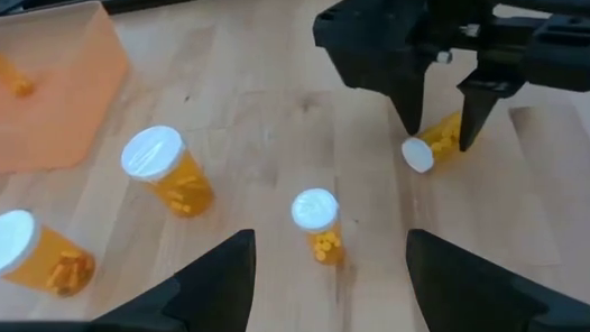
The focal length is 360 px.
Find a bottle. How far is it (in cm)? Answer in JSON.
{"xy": [158, 163], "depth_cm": 24.4}
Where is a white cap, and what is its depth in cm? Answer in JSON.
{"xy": [7, 240], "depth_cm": 23.2}
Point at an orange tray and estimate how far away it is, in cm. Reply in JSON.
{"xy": [31, 134], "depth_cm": 31.2}
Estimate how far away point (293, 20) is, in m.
0.414
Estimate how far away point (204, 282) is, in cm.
7.2
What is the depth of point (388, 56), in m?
0.178
